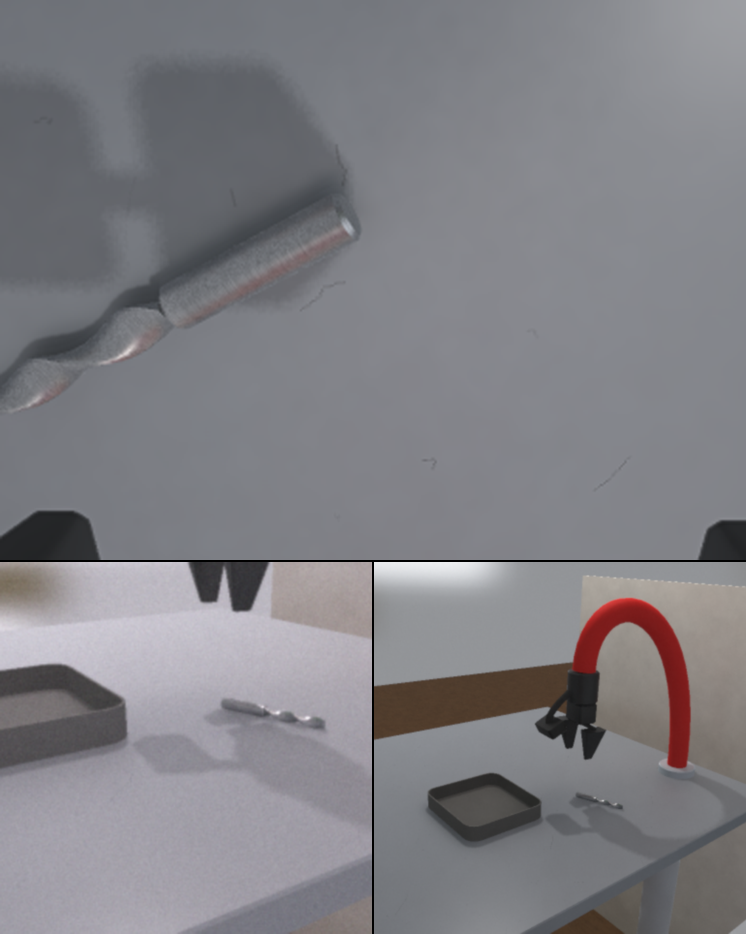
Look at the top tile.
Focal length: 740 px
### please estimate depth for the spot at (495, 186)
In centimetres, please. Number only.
16.5

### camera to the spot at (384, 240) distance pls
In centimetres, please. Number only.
17.2

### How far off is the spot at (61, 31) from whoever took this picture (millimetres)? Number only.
154

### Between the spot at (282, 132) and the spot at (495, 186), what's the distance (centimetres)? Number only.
4.8

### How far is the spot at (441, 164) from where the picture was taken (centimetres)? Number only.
16.3

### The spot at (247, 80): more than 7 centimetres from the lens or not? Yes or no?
Yes

